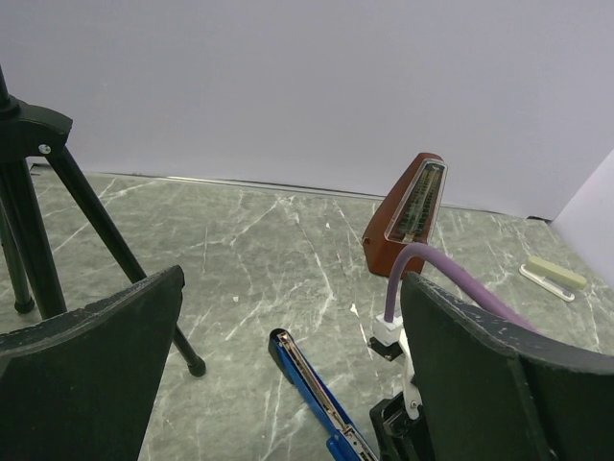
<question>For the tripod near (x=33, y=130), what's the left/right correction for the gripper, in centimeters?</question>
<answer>15 cm left or so.</answer>
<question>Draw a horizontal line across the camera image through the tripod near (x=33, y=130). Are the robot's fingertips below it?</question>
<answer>Yes.</answer>
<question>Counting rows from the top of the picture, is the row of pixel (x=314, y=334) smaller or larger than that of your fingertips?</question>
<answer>The row number is larger for pixel (x=314, y=334).</answer>
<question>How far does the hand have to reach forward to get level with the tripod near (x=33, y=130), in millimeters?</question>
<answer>That'd be 93 mm.</answer>
